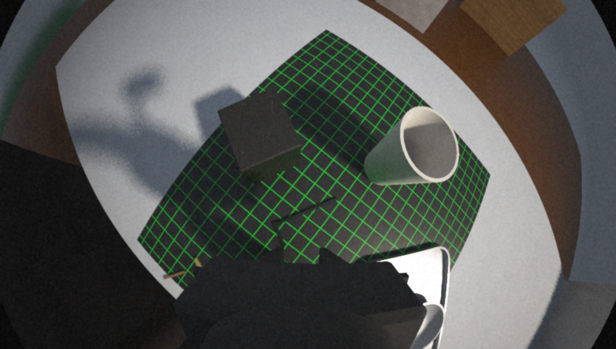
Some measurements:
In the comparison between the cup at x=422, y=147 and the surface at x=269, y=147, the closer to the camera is the surface at x=269, y=147.
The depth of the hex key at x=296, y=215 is 8.9 inches.
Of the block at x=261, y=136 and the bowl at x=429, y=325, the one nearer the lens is the block.
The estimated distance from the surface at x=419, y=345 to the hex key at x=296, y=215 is 10.6 inches.
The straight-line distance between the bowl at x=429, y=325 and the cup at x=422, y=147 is 10.1 inches.
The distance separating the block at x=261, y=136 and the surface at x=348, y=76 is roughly 7.1 inches.
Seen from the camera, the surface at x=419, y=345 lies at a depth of 7.7 inches.
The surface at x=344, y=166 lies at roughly 9.6 inches from the camera.
